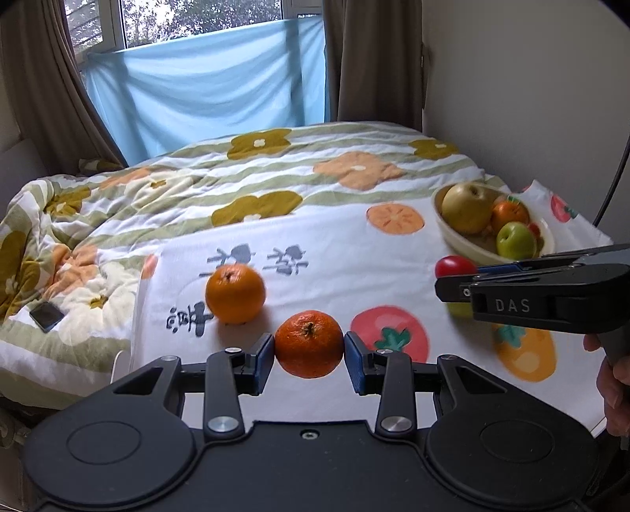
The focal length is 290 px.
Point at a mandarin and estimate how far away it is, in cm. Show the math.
Location: (309, 344)
Edge pixels: (307, 310), (310, 378)
Apparent span = sqrt((310 - 307)^2 + (378 - 310)^2) = 68 px
Real span: about 3.6 cm
Distance = focal length * real span / apparent span = 290 * 3.6 / 68 = 15.4 cm
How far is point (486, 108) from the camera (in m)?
0.938
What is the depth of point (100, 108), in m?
1.121
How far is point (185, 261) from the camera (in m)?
0.368
